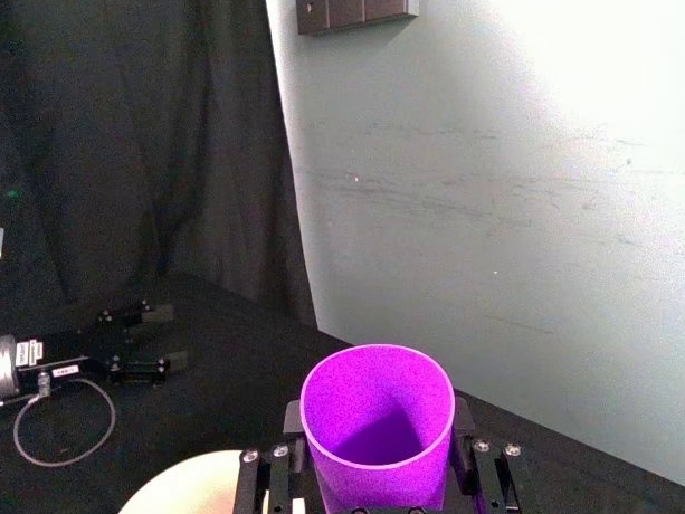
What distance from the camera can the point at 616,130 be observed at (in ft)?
1.940

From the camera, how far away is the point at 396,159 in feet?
2.769

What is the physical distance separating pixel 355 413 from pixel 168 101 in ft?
2.801

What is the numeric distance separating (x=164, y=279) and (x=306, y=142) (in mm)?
429

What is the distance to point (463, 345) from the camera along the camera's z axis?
0.866m

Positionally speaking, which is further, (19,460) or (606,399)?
(606,399)

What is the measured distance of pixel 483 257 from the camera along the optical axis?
77.9cm

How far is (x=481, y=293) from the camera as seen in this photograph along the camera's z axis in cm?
80.4

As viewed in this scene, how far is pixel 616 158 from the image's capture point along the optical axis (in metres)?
0.600

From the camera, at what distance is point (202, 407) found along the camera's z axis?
53.3 centimetres

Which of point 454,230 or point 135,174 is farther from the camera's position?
point 135,174

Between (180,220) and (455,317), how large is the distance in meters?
0.609

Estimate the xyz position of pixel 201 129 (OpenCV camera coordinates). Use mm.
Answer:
(-293, -267, 915)

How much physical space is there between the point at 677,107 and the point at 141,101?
2.811 ft

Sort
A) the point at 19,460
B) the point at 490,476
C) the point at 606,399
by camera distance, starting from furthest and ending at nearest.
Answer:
the point at 606,399
the point at 19,460
the point at 490,476

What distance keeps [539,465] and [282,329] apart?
16.00 inches

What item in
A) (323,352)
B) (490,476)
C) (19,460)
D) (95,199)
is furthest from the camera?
(95,199)

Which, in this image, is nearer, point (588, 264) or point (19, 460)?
point (19, 460)

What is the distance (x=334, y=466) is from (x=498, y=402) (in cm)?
81.1

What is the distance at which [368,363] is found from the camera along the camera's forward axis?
16.2cm

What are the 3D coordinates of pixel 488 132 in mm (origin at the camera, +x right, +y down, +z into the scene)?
(238, -202, 709)

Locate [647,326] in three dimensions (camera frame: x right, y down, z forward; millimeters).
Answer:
(446, 102, 634)

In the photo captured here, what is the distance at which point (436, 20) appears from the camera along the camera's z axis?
71.8cm
